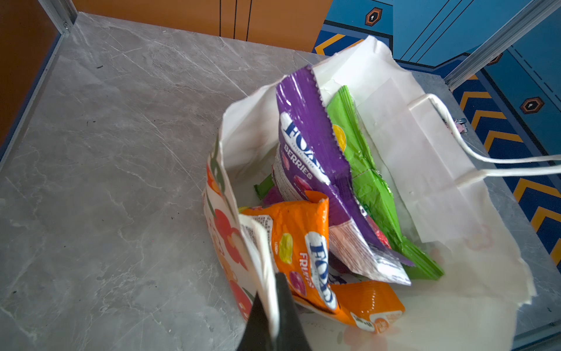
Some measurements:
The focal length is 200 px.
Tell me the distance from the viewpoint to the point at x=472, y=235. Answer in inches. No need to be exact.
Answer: 5 inches.
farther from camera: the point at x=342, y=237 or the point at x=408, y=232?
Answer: The point at x=408, y=232.
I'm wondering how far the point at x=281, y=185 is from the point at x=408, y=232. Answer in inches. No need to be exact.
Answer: 5 inches.
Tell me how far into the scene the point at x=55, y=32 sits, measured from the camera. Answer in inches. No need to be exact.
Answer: 17 inches.
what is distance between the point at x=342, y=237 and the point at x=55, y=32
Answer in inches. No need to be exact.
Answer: 27 inches.
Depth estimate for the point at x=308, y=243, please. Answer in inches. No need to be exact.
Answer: 4 inches.
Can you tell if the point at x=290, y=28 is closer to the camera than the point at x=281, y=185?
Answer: No.
